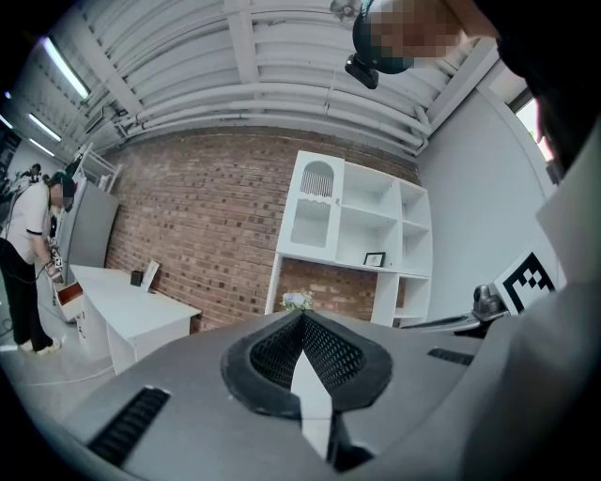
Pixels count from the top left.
Operator: distance camera the spot at pixel (433, 244)
Measure in inches.
Robot: roughly 42.3 inches
Operator: Tell me the distance from the viewpoint to the spot at pixel (235, 193). Measure in inches.
Robot: roughly 42.9 inches
Operator: Depth of the spot at pixel (302, 253) from the viewer in inches?
Robot: roughly 27.5 inches
Operator: distance from the spot at pixel (376, 148) to the spot at pixel (329, 189) in inches?
Robot: roughly 46.0 inches
Operator: Estimate the distance from the camera to the spot at pixel (193, 328). Measure in inches.
Robot: roughly 33.0 inches
Operator: camera to the spot at pixel (329, 189) distance pls
Measure in inches.
Robot: roughly 30.7 inches
